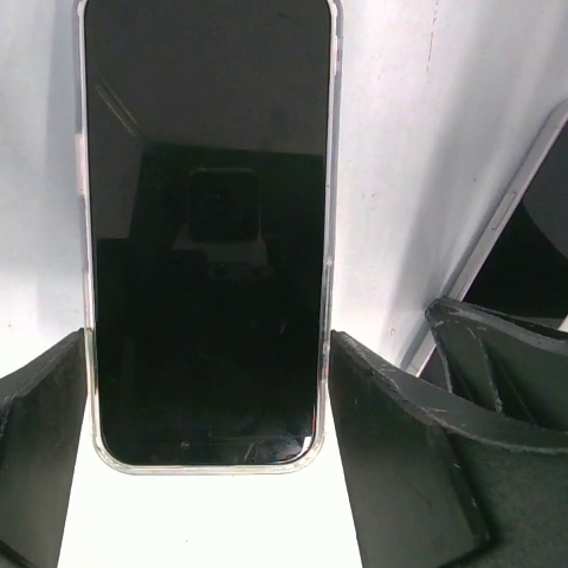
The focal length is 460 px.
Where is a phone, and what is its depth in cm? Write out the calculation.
Location: (207, 130)
Edges: (84, 236), (331, 236)
Apparent span = 331 - 84 = 247 px
True span ~ 7.1 cm
Distance from the camera = focal length * true span / apparent span = 460 * 7.1 / 247 = 13.2 cm
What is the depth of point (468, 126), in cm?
18.3
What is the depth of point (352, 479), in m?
0.12
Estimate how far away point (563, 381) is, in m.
0.15
